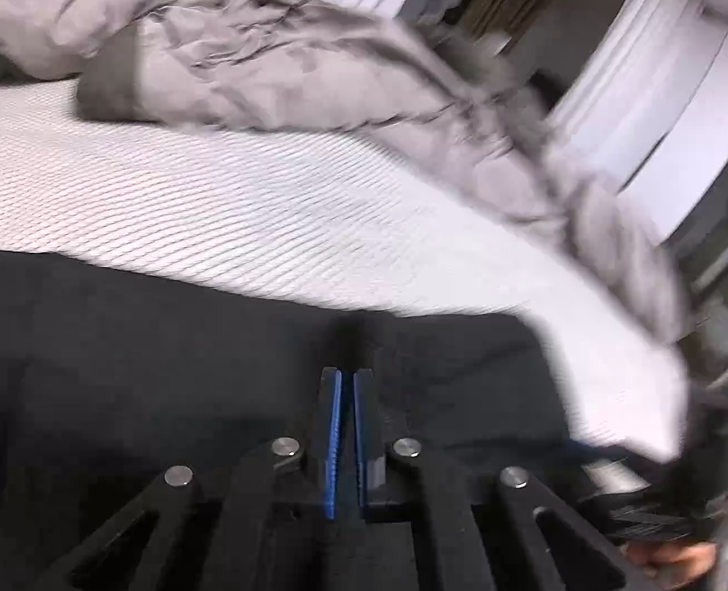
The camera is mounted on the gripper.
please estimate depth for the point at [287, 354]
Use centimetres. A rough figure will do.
25 cm.
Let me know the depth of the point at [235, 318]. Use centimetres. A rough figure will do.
25 cm.
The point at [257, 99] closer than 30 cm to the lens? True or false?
False.
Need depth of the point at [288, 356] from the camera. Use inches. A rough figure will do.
10 in.
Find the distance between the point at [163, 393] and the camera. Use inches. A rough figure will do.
7 in.
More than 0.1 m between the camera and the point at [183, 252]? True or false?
True.
